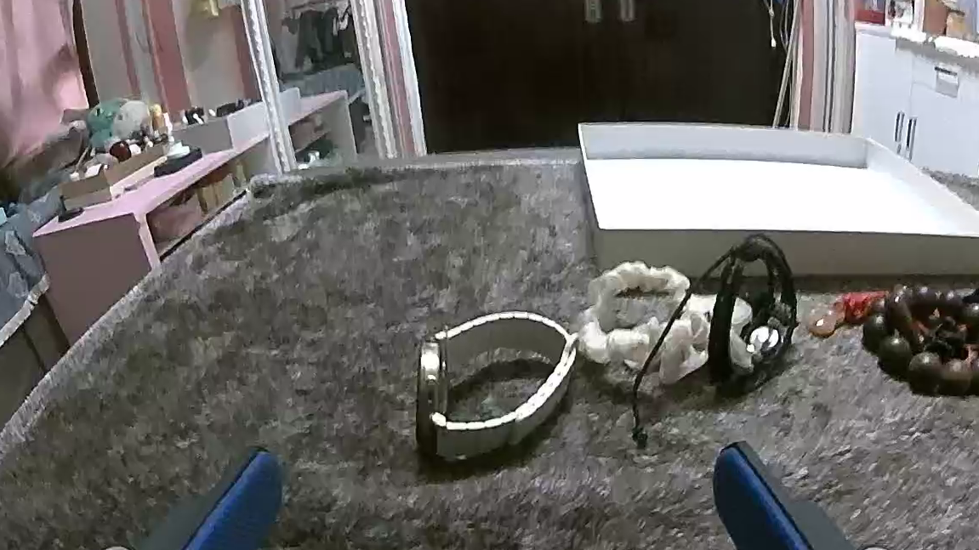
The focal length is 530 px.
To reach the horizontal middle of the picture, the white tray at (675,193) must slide left.
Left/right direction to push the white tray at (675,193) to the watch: left.
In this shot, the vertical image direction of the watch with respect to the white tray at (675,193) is down.
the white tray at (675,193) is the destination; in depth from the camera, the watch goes farther
